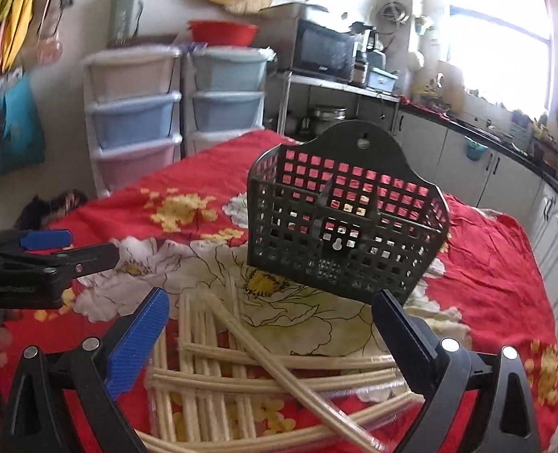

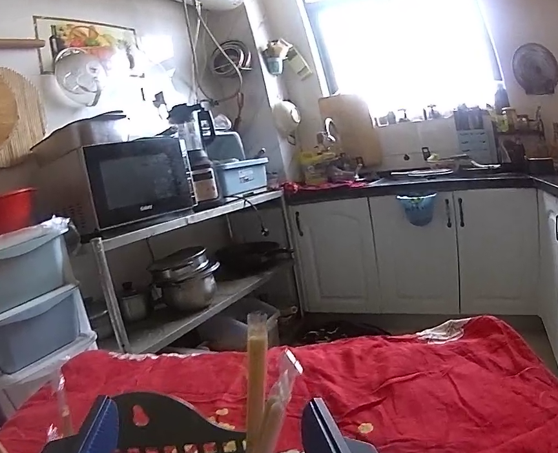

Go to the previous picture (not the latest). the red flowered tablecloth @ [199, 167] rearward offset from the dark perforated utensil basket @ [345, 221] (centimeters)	26.6
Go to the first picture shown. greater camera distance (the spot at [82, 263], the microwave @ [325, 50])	microwave @ [325, 50]
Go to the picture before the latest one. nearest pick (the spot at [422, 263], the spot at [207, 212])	spot at [422, 263]
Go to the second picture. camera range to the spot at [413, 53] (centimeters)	218.0
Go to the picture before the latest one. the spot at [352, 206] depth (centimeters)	26.2
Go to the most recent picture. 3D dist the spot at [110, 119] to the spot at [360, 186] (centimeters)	115.2
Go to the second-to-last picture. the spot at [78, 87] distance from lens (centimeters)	65.3
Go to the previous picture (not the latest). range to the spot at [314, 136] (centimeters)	132.4
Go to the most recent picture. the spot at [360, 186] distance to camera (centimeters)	183.9
